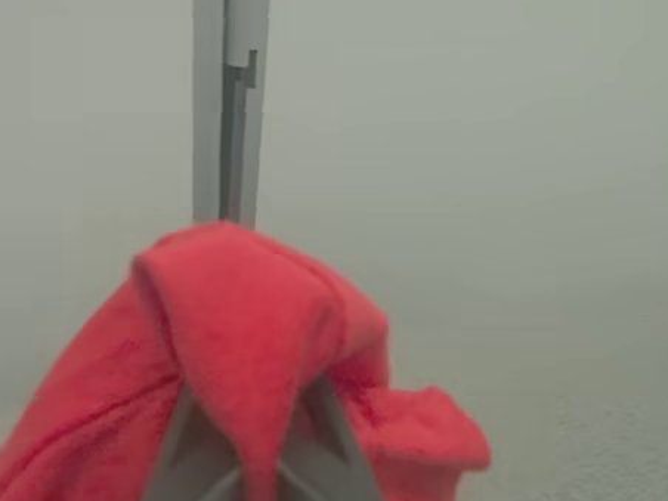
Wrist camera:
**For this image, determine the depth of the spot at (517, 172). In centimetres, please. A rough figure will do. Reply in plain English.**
About 90 centimetres from the camera.

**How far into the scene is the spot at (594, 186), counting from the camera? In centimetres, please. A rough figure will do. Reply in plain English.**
Estimated at 97 centimetres.

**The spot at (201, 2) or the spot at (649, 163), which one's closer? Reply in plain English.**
The spot at (201, 2) is nearer.

